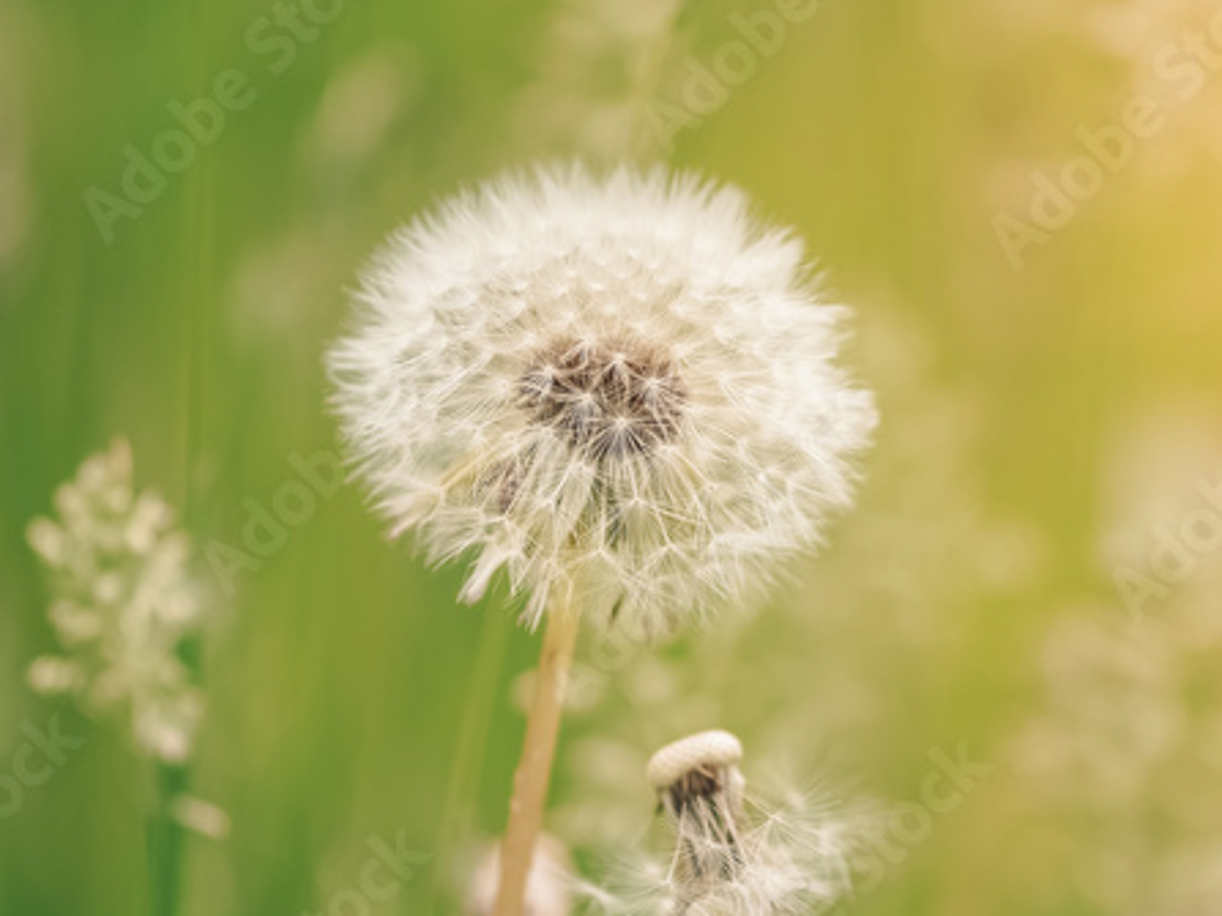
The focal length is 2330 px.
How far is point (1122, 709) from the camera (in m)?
0.291
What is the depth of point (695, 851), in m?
0.187
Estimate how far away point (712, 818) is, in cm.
18.7
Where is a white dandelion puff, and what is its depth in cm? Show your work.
Position in the image: (602, 395)
Edges: (345, 334), (854, 455)
Span in the image = sqrt((854 - 345)^2 + (455 - 334)^2) = 523 px
Real span ≈ 4.6 cm
Depth = focal length * real span / span in the image = 2330 * 4.6 / 523 = 20.5 cm
